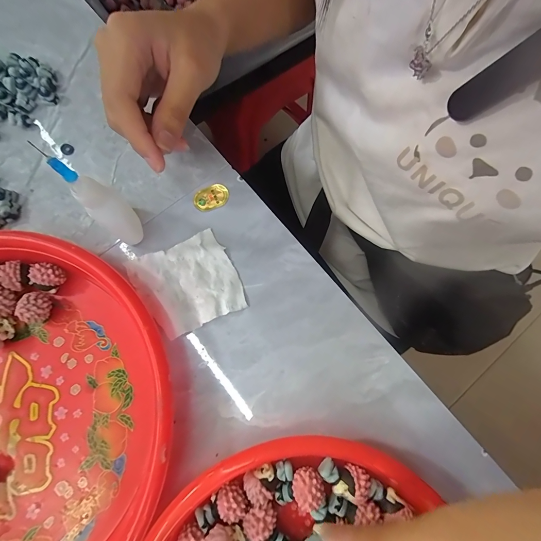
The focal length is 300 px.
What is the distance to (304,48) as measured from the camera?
52.0cm

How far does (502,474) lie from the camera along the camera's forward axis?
191 mm

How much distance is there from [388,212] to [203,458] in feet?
0.77

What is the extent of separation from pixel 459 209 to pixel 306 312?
12.7cm

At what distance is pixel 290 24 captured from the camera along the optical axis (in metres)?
0.30

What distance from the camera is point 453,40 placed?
0.16 m

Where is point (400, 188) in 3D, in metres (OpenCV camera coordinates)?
(0.099, -0.062, 0.228)

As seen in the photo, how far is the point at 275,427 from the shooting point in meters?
0.20

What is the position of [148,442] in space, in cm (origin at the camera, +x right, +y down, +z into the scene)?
(-7.7, 10.9, 19.0)

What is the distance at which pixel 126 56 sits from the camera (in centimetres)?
17.1

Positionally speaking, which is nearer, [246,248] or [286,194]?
[246,248]

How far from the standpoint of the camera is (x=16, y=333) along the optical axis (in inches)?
8.16

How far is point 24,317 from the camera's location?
0.20 meters

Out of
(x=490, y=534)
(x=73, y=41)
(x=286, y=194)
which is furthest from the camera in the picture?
(x=286, y=194)

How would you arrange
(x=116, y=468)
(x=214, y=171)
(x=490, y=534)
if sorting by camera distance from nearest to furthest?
(x=490, y=534)
(x=116, y=468)
(x=214, y=171)

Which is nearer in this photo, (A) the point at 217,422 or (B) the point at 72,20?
(A) the point at 217,422

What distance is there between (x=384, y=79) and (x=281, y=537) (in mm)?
292

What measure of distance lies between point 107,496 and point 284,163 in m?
0.40

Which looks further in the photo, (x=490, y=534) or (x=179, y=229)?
(x=179, y=229)

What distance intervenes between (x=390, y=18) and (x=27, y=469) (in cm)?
35.8

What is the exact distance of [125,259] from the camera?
0.22 m

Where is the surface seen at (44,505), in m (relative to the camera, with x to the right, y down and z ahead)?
(-0.139, 0.145, 0.184)

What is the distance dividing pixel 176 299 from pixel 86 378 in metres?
0.08
